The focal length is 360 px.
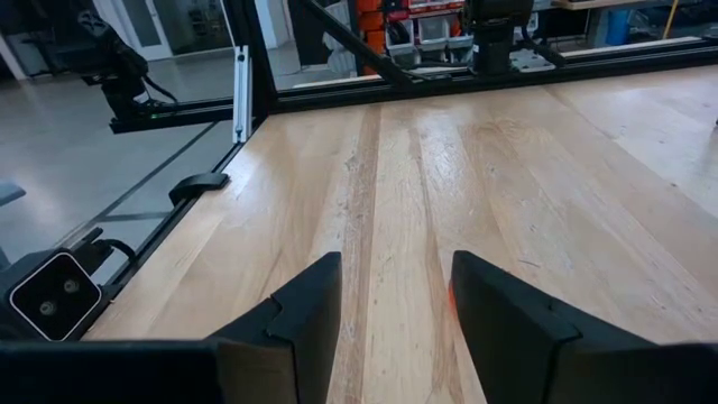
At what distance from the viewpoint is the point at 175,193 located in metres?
0.38

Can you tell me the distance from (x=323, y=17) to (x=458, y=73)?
0.22 metres

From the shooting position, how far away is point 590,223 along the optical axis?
0.835 feet

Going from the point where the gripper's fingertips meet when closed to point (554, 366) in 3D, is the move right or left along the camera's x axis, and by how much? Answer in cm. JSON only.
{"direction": "right", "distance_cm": 2.1}

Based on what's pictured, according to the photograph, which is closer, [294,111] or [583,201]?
[583,201]

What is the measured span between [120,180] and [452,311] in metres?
2.66

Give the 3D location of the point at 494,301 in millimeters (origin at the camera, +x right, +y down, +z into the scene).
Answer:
(29, 21, 78)

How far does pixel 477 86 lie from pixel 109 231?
74.69 inches

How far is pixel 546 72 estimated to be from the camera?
52.5 cm

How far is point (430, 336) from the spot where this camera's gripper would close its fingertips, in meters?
0.10

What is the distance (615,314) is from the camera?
190 mm

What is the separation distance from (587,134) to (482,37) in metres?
0.23

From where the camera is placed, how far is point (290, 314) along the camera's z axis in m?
0.07

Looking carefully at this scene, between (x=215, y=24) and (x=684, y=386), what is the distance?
582.2 cm

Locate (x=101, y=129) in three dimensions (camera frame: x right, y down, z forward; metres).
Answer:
(-2.432, -0.708, 3.392)

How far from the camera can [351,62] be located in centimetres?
247.6

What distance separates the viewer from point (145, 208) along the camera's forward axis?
6.415ft

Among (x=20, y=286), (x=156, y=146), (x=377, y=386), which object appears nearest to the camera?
(x=377, y=386)

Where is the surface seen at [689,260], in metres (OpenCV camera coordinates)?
(0.195, 0.033, 0.214)

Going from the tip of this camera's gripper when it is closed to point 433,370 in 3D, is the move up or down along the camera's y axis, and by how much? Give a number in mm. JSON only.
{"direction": "down", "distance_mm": 63}

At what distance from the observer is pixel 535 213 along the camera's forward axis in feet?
0.90

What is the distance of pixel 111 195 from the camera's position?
7.051ft

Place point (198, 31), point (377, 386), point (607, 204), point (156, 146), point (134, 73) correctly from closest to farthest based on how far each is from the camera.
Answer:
point (377, 386) → point (607, 204) → point (134, 73) → point (156, 146) → point (198, 31)

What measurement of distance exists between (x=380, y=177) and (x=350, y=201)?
4.7 centimetres

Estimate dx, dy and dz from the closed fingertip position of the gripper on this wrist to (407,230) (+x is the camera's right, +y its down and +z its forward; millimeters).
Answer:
(26, 1, 168)

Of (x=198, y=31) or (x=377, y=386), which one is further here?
(x=198, y=31)

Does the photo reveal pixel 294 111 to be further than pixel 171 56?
No
